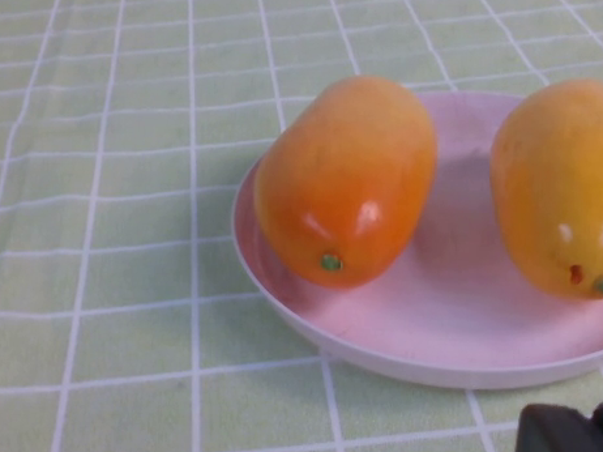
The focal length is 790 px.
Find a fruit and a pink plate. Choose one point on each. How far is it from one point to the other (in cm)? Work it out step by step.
Fruit: pixel (342, 180), depth ≈ 28.6 cm
Pink plate: pixel (453, 319), depth ≈ 30.2 cm
Gap across the image ≈ 6.7 cm
Depth gap = 30.2 − 28.6 = 1.6 cm
Distance = √(gap across the image² + depth gap²) = √(6.7² + 1.6²) = 6.9 cm
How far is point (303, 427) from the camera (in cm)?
27.1
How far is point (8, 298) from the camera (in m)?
0.334
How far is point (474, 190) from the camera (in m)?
0.361
